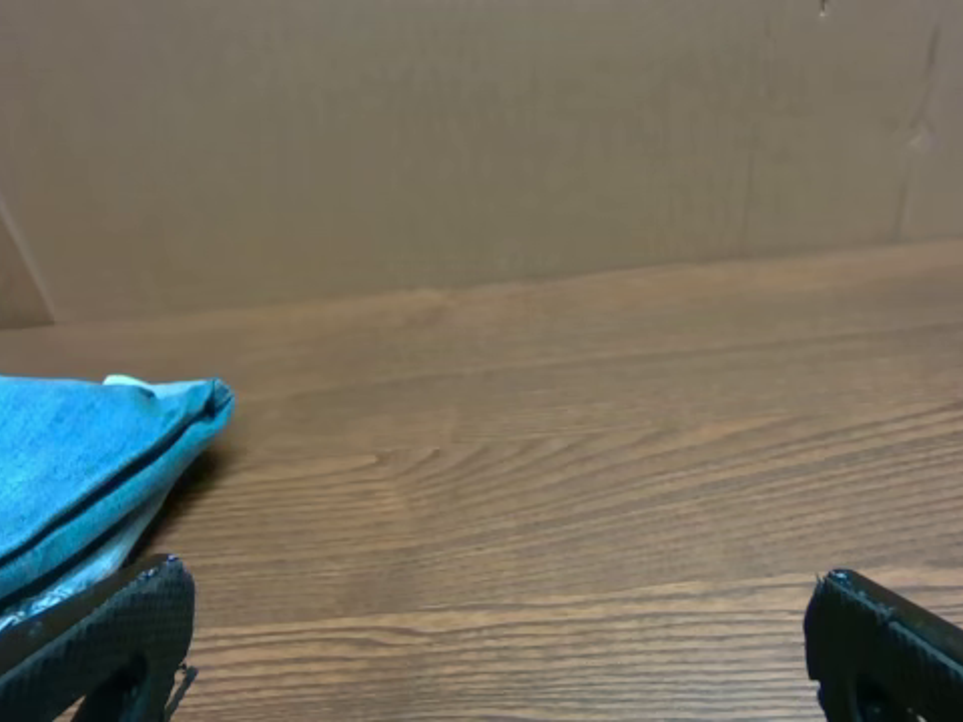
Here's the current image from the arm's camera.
Along where the gripper points, the separation between its tips and the royal blue garment seen at <25, 468> is 199 mm.
Taken left-right from the claw, the royal blue garment seen at <25, 468> is located 244 mm to the left.
